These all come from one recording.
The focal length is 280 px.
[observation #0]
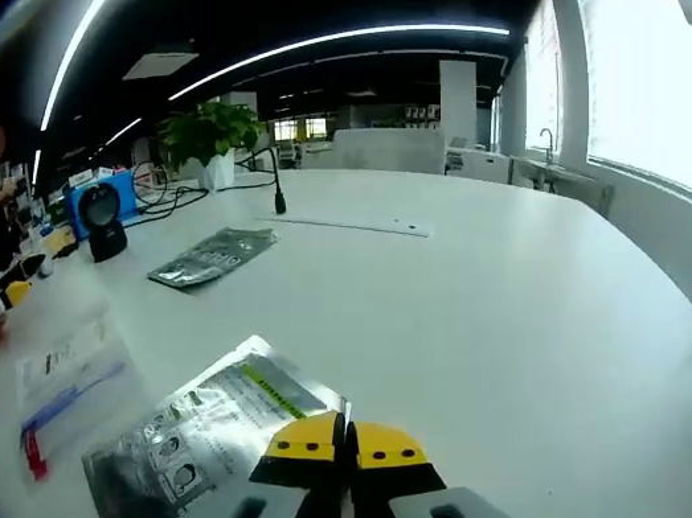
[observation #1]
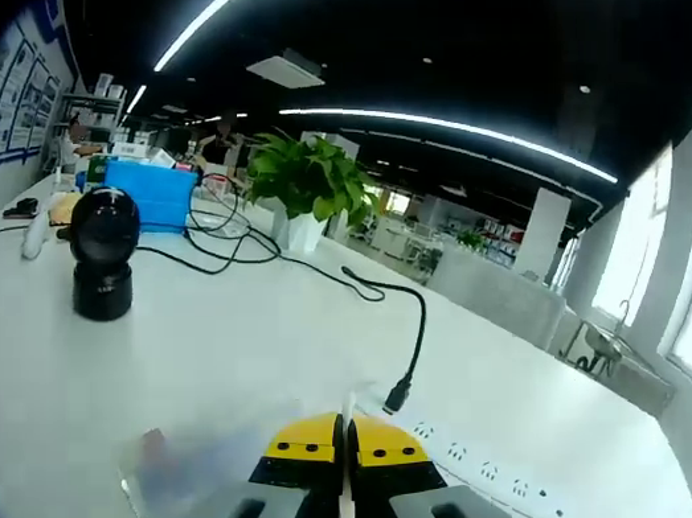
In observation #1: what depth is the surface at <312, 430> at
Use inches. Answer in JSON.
{"result_in": 3.4}
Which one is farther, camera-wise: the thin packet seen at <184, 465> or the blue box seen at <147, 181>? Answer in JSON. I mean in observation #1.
{"result": "blue box"}
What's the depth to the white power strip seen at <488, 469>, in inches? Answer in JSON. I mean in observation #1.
{"result_in": 7.4}
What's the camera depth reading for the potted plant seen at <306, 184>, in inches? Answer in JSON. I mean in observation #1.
{"result_in": 25.2}
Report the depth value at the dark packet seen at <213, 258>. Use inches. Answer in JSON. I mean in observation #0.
{"result_in": 12.1}
